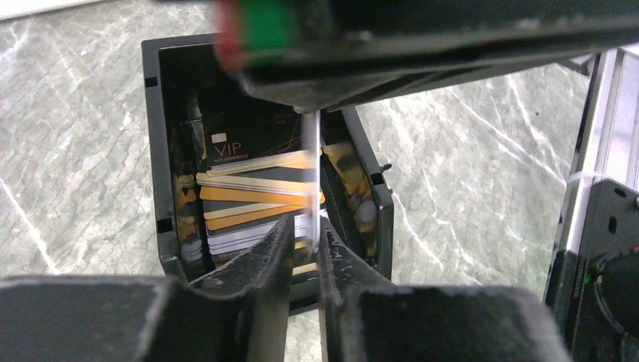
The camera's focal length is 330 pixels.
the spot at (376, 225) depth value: 7 inches
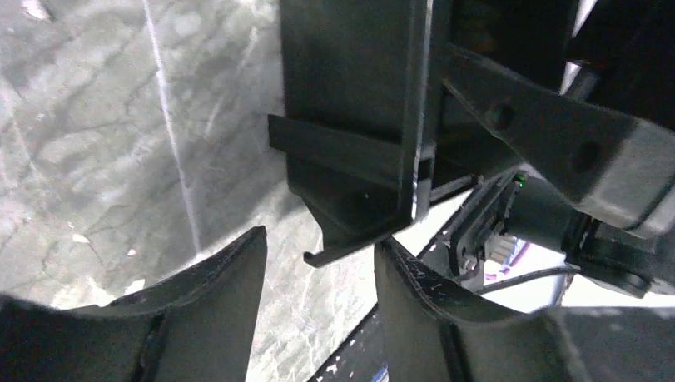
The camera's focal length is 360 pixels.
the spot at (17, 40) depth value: 4 inches
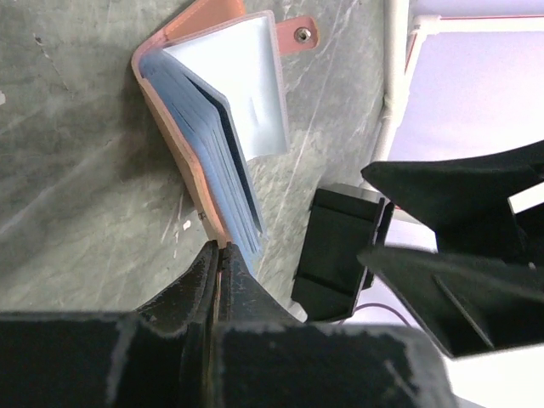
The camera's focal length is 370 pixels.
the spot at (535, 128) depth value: 26 inches
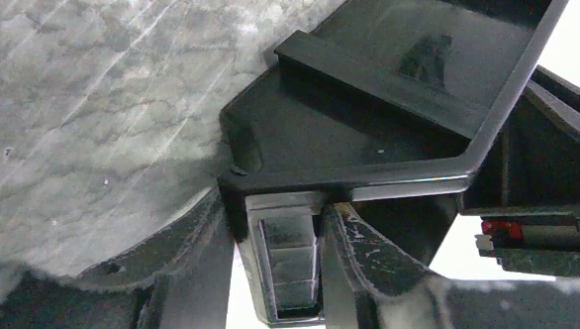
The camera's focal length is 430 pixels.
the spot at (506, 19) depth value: 6 inches
